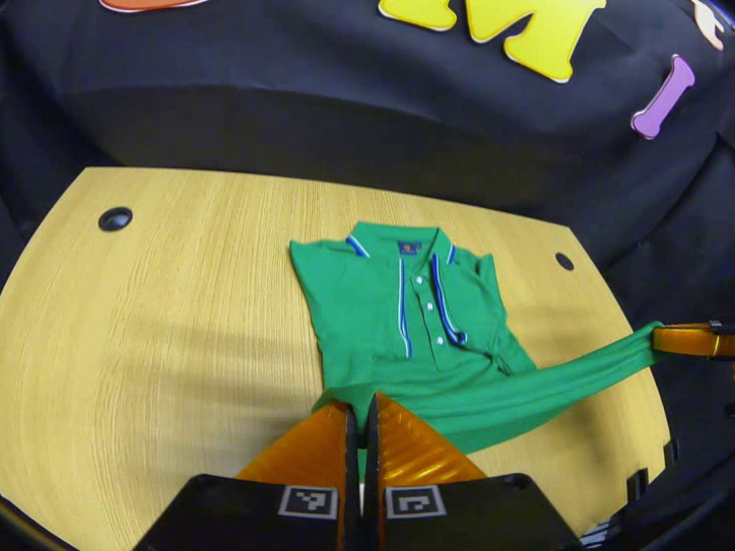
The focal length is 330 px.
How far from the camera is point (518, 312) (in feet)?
1.488

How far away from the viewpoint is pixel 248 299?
0.349 metres

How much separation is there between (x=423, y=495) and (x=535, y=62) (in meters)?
0.567

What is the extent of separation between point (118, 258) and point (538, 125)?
68.4 centimetres

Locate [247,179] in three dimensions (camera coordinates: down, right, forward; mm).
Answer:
(-184, -203, 498)

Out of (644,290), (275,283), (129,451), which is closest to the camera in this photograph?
(129,451)

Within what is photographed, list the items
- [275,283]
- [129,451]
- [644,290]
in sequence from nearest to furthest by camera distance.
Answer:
[129,451] → [275,283] → [644,290]

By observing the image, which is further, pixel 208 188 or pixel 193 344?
pixel 208 188

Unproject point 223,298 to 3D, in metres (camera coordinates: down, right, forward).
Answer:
(0.031, -0.162, 0.341)

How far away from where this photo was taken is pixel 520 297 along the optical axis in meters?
0.477

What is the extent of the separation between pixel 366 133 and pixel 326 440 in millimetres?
477

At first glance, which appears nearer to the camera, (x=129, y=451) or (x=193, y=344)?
(x=129, y=451)

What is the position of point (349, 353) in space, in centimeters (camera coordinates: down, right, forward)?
(9.1, -1.8, 32.4)

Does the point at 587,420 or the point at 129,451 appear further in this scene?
the point at 587,420

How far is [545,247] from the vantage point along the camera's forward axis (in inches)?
24.27

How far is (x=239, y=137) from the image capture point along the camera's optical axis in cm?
43.1

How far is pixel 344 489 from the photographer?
2.91 inches

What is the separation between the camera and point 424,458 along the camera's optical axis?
92 millimetres

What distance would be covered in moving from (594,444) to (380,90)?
25.69 inches

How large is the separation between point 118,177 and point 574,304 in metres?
0.859

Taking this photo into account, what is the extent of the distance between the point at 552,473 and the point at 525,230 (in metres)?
0.537

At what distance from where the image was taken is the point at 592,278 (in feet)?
1.938

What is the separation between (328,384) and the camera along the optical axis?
29.8 cm
